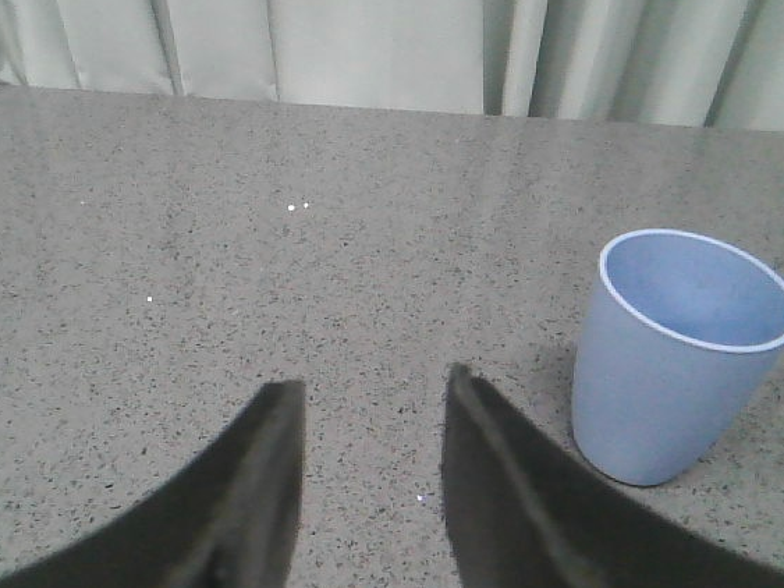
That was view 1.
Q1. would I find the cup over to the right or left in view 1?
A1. Right.

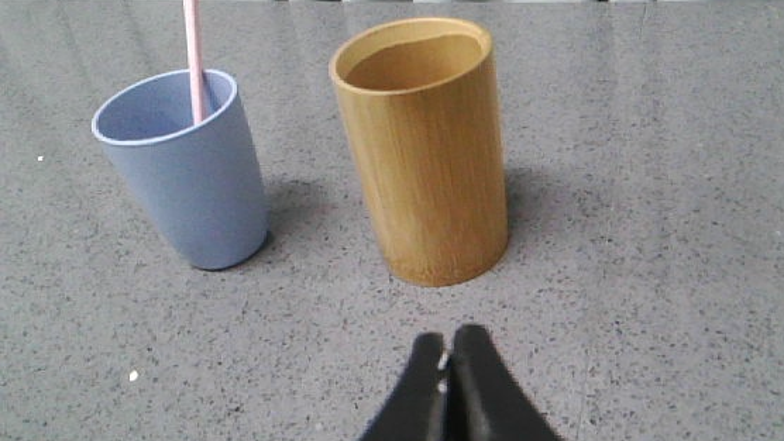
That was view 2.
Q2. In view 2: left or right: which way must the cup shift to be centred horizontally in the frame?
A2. Right.

